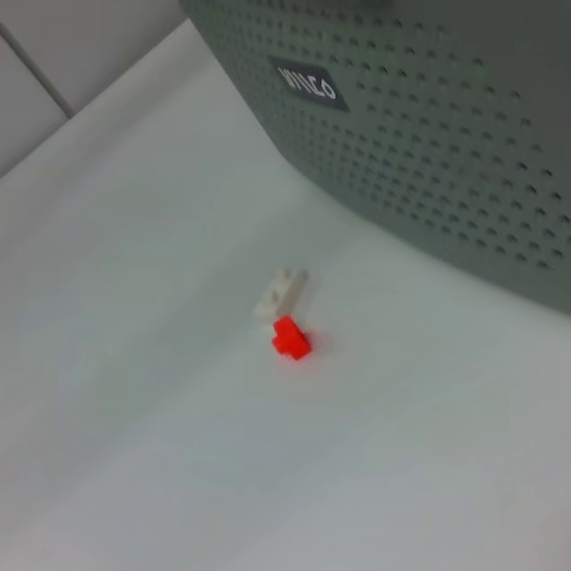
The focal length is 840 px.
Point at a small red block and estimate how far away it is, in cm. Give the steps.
Location: (291, 343)
Edge pixels: (274, 323), (302, 355)
Apparent size = √((302 - 274)² + (355 - 323)²) = 43 px
Real size ≈ 2.1 cm
Distance = focal length × real size / apparent size = 840 × 2.1 / 43 = 41.0 cm
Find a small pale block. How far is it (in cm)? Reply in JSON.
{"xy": [279, 298], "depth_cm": 43.4}
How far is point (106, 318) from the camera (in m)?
0.53
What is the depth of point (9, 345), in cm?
57.3
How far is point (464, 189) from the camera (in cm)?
31.1
